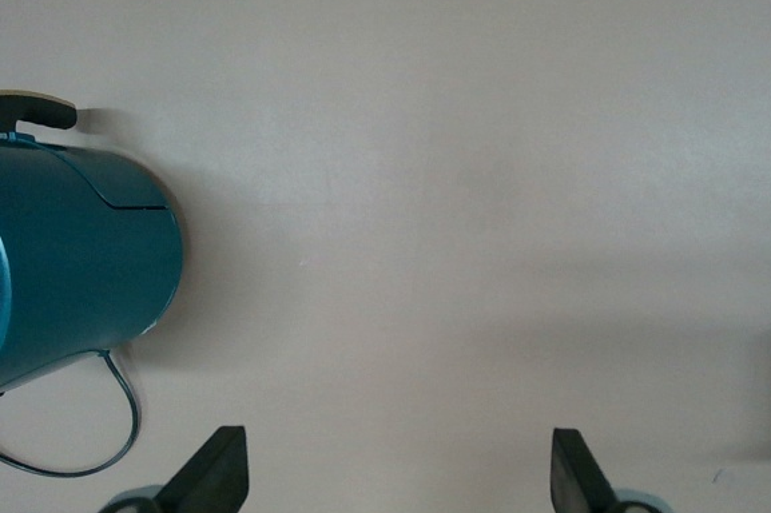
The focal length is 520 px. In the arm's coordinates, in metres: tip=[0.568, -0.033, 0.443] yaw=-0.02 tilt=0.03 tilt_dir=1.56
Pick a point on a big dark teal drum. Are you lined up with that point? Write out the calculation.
Big dark teal drum: at (90, 237)
Spot straight below the gripper: (424, 297)
Offset right in the picture ≈ -0.285 m
Offset up in the picture ≈ 0.076 m
Picture right, in the arm's axes = (cos(yaw), sin(yaw)) = (cos(-0.02), sin(-0.02)) = (1.000, -0.020)
Picture up, in the arm's axes = (-sin(yaw), cos(yaw)) = (0.020, 1.000)
Move = offset right × picture right + offset up × picture up = -0.285 × (1.000, -0.020) + 0.076 × (0.020, 1.000) = (-0.283, 0.082) m
New position = tip + move = (0.568, -0.033) + (-0.283, 0.082) = (0.285, 0.049) m
Length of the move = √((-0.283)² + 0.082²) = 0.295 m
Lined up (within 0.02 m)? 0.295 ≥ 0.02, so no
